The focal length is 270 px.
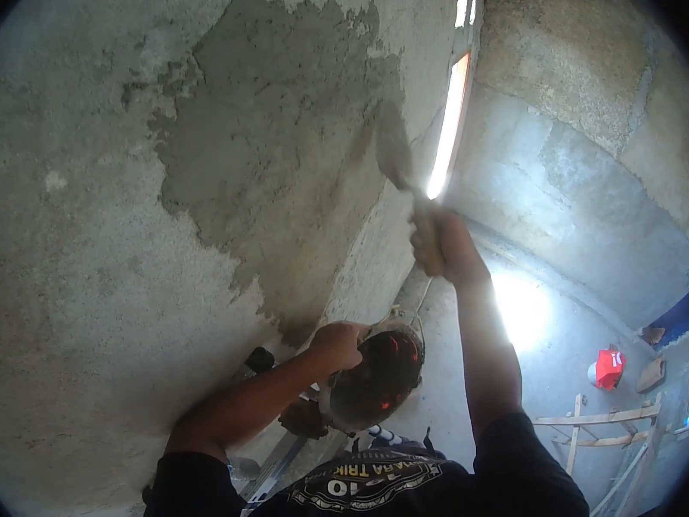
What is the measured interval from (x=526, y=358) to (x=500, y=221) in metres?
1.385

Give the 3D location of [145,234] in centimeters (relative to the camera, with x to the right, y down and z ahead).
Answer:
(-15.4, -2.0, 16.4)

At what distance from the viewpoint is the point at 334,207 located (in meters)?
0.445

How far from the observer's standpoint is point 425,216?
1.204ft

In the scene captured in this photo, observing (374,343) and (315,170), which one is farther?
(374,343)

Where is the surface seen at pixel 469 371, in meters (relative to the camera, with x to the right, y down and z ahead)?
(0.200, 0.175, 0.358)

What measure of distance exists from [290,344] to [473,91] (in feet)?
7.393

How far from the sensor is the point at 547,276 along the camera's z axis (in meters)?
2.150

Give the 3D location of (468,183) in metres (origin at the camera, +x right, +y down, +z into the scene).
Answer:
(1.245, -0.751, 2.384)

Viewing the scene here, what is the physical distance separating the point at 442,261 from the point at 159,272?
348mm

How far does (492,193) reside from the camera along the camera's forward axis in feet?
7.458

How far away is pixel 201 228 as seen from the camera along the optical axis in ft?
0.710

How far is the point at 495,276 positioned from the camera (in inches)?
95.11

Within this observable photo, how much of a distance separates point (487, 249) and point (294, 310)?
2592mm

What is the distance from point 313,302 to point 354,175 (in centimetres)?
28.8

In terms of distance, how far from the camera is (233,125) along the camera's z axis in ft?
0.642

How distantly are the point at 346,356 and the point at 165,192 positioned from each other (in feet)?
1.223

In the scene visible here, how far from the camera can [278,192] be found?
298 millimetres

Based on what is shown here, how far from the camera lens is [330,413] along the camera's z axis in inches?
19.41
